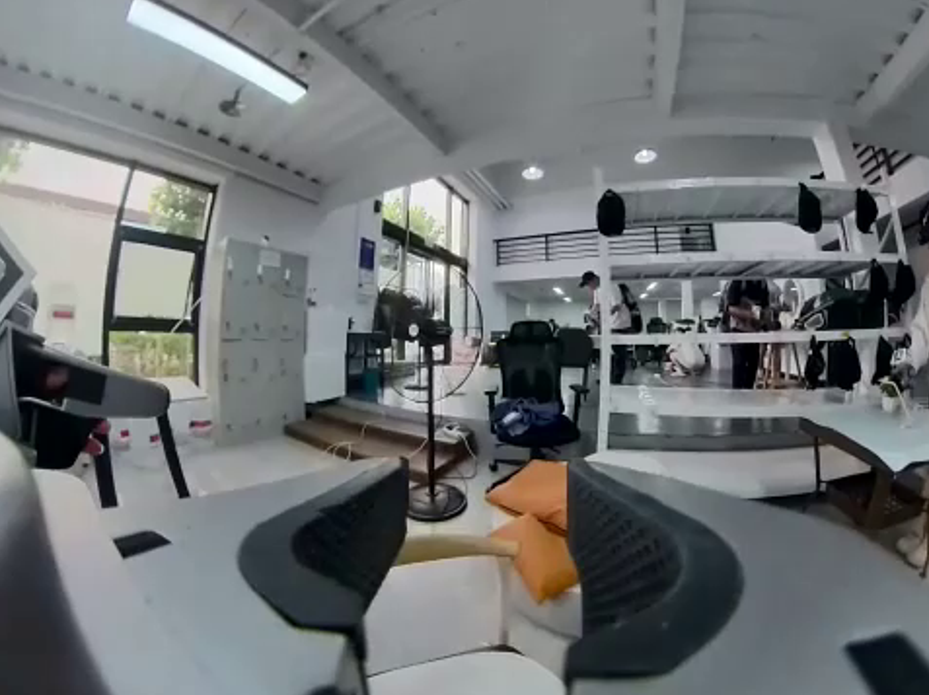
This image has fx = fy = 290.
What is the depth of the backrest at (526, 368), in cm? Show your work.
Physical span ~ 45.4 cm
Edges: (501, 368), (559, 368)
Span in the image = 559 - 501 = 58 px
Distance from the camera = focal length * physical span / span in the image = 290 * 45.4 / 58 = 227.0 cm
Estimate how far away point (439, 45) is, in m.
1.623
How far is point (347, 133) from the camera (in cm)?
251.6
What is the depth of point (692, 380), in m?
4.211
